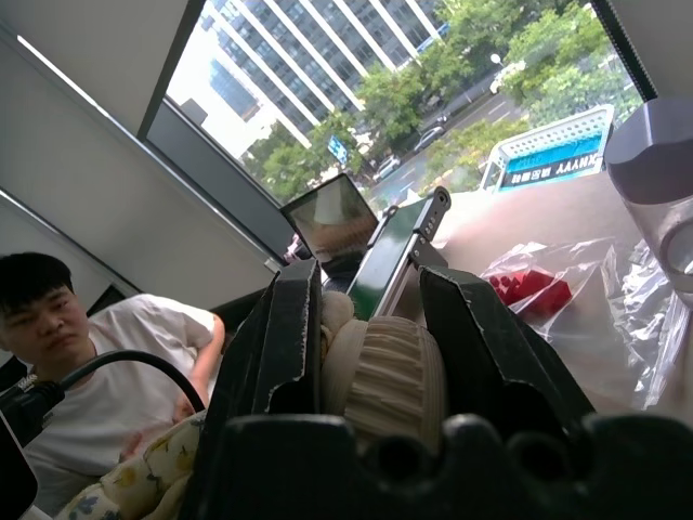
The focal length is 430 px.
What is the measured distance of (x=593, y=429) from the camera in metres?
0.057

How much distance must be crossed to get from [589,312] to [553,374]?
1.177ft

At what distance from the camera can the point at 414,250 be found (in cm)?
60.3

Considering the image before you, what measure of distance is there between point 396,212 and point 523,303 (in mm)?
370

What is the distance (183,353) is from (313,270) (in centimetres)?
96.8

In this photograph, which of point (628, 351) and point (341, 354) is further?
point (628, 351)

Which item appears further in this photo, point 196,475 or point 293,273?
point 293,273

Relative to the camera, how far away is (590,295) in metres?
0.382

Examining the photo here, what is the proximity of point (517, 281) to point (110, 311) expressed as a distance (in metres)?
0.880

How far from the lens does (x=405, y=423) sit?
0.222ft

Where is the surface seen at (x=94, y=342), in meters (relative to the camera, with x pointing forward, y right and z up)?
(0.921, -0.541, -0.187)

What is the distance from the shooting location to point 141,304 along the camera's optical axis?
0.969m

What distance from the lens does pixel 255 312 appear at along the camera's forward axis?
75mm

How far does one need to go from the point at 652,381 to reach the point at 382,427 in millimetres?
306

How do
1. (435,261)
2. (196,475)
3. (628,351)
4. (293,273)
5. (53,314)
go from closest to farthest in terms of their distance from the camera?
(196,475)
(293,273)
(628,351)
(435,261)
(53,314)

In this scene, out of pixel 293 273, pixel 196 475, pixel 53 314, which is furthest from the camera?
pixel 53 314

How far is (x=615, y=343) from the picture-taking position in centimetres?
33.0

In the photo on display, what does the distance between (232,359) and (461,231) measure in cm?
61.7

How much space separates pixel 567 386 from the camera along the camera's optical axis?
0.207 ft

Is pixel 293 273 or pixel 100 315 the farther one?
pixel 100 315

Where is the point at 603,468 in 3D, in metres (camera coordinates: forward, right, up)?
(0.053, 0.032, -0.026)

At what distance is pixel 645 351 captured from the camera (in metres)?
0.307

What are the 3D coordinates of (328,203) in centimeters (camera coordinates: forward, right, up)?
(98.9, -3.3, 12.5)
